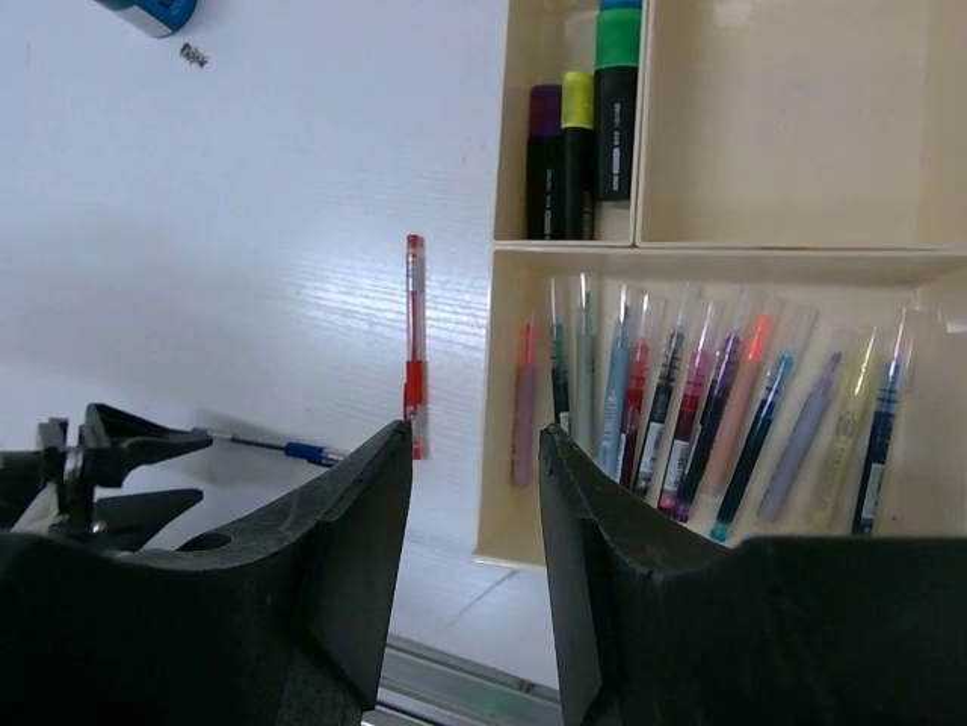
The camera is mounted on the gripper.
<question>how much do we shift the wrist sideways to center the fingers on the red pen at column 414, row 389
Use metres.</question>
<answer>Left: 0.050 m</answer>
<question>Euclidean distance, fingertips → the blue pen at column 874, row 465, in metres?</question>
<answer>0.269 m</answer>
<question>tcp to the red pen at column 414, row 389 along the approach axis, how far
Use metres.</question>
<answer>0.157 m</answer>
